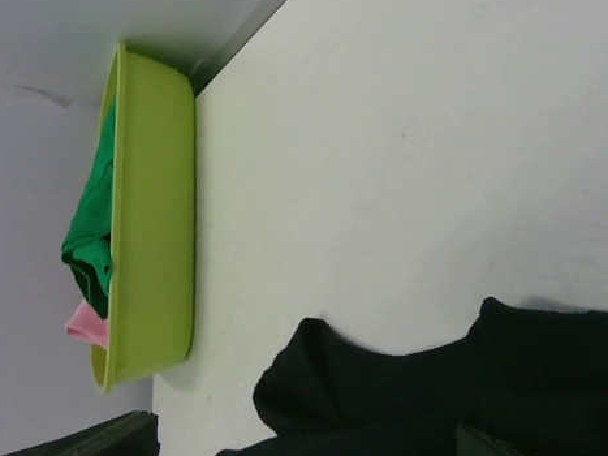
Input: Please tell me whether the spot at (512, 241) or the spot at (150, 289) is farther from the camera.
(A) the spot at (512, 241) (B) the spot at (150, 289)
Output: B
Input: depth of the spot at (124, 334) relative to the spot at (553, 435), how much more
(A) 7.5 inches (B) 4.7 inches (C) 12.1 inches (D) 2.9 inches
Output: C
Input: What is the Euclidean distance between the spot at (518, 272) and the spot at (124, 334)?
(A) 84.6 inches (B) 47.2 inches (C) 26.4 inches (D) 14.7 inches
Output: D
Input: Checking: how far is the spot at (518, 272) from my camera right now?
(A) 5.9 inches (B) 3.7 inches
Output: A
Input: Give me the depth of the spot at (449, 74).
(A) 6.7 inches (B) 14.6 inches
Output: A
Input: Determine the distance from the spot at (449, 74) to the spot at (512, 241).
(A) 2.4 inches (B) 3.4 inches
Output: A
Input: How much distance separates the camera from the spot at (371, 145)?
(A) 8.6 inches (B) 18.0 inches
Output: A
